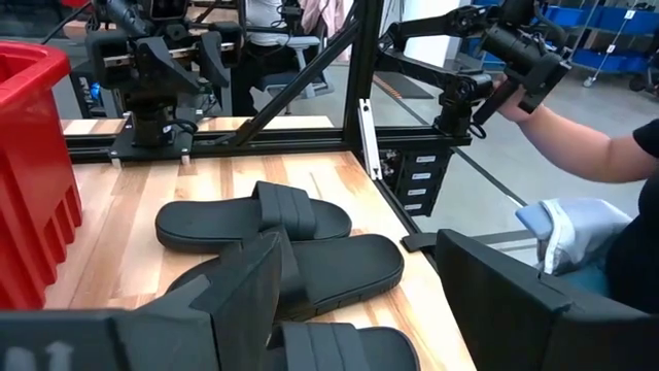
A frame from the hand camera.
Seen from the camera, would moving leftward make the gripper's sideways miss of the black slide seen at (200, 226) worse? no
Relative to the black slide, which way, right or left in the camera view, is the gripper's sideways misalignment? right
